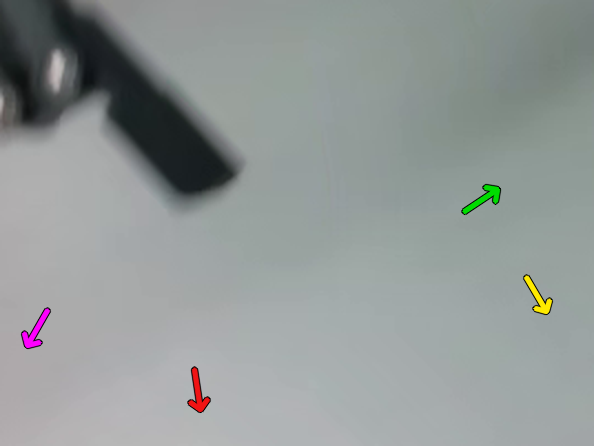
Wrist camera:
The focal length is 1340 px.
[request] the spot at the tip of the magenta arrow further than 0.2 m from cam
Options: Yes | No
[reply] Yes
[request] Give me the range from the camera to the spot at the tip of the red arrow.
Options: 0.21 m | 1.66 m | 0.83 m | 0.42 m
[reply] 0.42 m
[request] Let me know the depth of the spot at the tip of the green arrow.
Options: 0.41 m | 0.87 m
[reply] 0.41 m
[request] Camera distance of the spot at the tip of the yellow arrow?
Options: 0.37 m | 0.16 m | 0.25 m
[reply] 0.37 m
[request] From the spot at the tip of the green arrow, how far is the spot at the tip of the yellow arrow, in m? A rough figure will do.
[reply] 0.05 m
